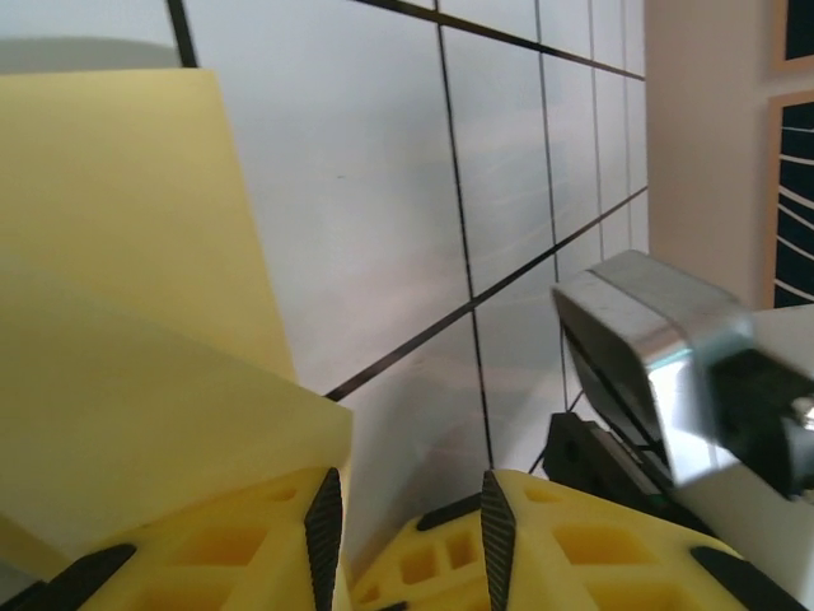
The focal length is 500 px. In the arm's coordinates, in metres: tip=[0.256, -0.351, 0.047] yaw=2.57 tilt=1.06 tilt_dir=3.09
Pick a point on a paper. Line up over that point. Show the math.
Paper: at (127, 318)
Spot straight below the gripper: (273, 457)
Error right in the picture ~ -0.034 m
Error up in the picture ~ 0.033 m
Picture right, in the arm's axes = (cos(yaw), sin(yaw)) = (cos(2.57), sin(2.57)) = (-0.841, 0.541)
Picture up, in the arm's axes = (-sin(yaw), cos(yaw)) = (-0.541, -0.841)
Move = error right * picture right + error up * picture up = -0.034 * (-0.841, 0.541) + 0.033 * (-0.541, -0.841) = (0.011, -0.046) m
Goal = tip + move = (0.256, -0.351) + (0.011, -0.046) = (0.267, -0.397) m
Length of the move = sqrt(0.011**2 + (-0.046)**2) = 0.047 m
Already lined up (within 0.02 m)? 0.047 >= 0.02, so no
